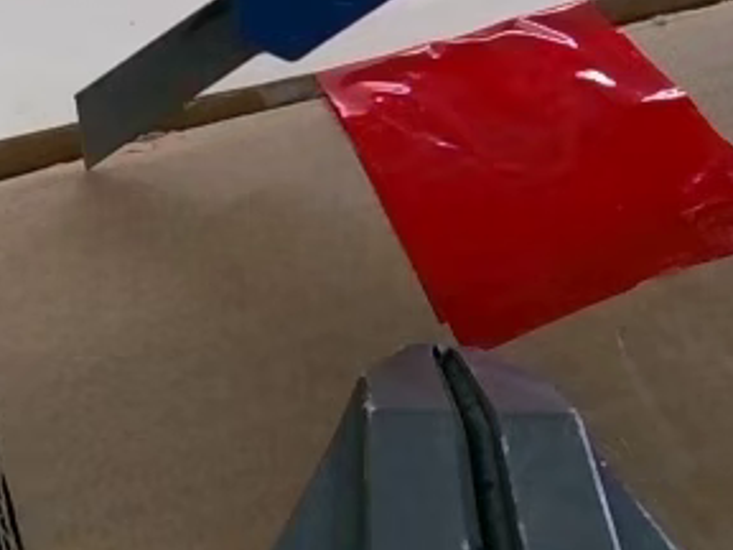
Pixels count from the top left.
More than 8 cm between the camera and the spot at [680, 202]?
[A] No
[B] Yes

B

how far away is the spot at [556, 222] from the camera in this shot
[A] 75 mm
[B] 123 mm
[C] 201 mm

B

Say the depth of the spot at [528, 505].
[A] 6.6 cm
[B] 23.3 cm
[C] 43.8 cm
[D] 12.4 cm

A

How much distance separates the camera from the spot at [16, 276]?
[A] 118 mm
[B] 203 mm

A

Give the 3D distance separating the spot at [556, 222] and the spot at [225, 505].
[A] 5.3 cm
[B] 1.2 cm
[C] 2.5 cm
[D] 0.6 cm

A

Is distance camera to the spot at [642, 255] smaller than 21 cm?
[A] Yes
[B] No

A

